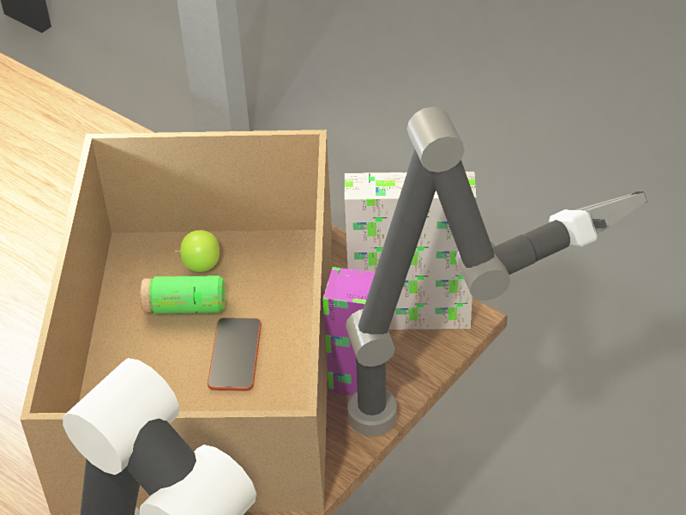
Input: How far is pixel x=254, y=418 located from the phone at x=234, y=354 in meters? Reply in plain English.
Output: Roughly 0.37 metres.
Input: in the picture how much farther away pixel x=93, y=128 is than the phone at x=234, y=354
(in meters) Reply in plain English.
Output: 0.44 metres behind.
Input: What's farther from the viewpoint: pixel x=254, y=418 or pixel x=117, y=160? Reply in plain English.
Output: The more distant is pixel x=117, y=160.
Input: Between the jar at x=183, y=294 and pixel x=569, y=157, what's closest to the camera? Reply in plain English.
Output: The jar at x=183, y=294 is in front.
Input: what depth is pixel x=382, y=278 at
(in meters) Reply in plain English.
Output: About 1.85 metres.
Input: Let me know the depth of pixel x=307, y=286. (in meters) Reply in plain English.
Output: It's roughly 2.28 metres from the lens.
